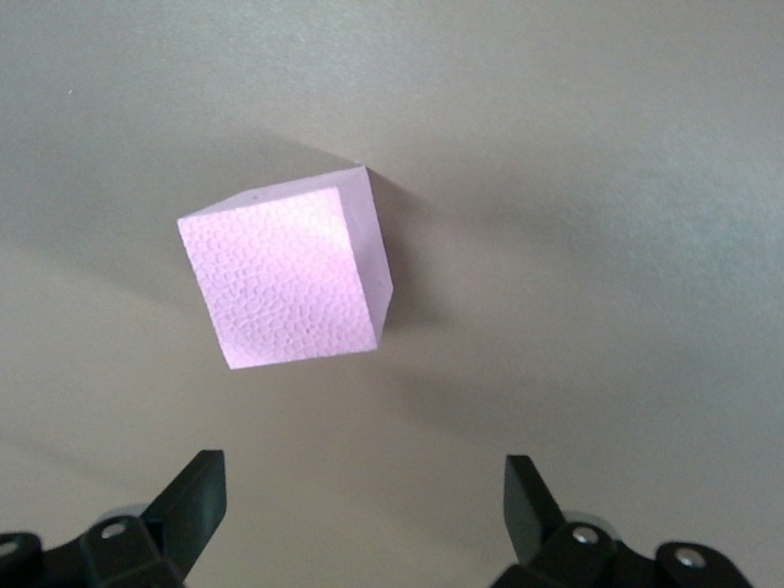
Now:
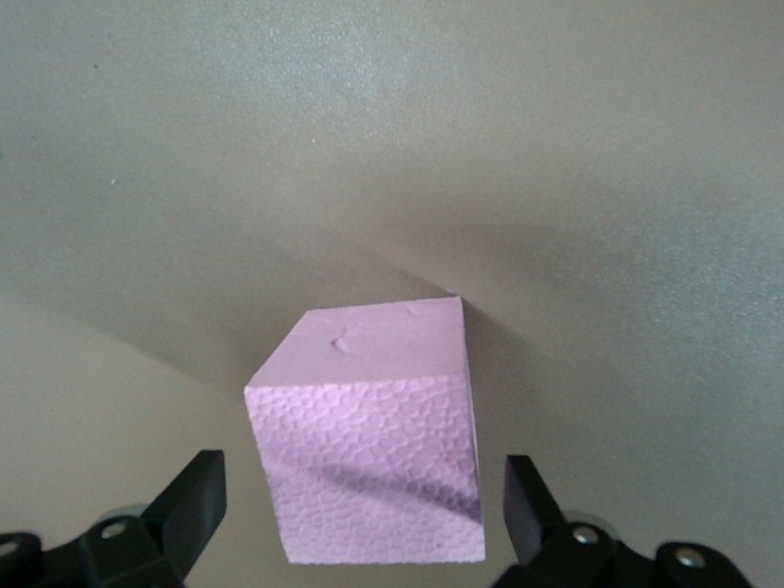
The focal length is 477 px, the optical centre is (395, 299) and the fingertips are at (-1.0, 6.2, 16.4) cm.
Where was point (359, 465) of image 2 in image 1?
[270, 275]
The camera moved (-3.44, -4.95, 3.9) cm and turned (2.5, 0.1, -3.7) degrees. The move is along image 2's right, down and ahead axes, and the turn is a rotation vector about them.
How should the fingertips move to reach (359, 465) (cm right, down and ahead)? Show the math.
In image 1: (270, 275)
Lens distortion: small
Corrected for the turn = (270, 275) rotated by (-2.5, -0.1, 3.7) degrees = (270, 288)
Disparity in y = 288 - 465 = -177 px
Pixels from centre = 288 - 299 = -11 px
Depth = (focal length × move down - pixels from centre × move ahead) / disparity = (477 × (-4.95) - (-11) × 3.9) / (-177) = (-2361.15 - (-42.9)) / (-177) = -2318.25 / (-177) = 13.1 cm
Right of the camera = (x - centre x) × depth / focal length = (359 - 395) × 13.1 / 477 = -1.0 cm
Down from the camera = (y - centre y) × depth / focal length = (465 - 299) × 13.1 / 477 = 4.6 cm
From the fingertips = (right, down, depth) - fingertips = (-1.0, 4.6, 13.1) - (-1.0, 6.2, 16.4) = (0.0, -1.6, -3.3) cm
Between the fingers? no
